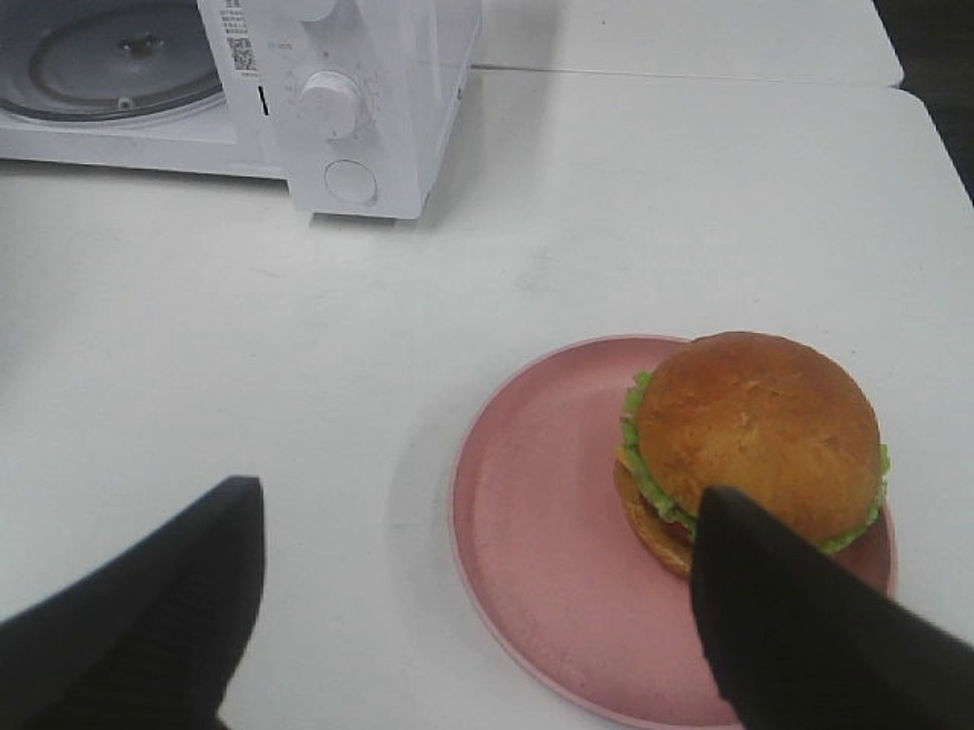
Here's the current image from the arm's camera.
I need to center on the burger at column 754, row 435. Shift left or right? right
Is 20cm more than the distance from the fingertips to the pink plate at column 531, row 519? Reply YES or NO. NO
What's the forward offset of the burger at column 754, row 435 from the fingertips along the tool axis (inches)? 6.6
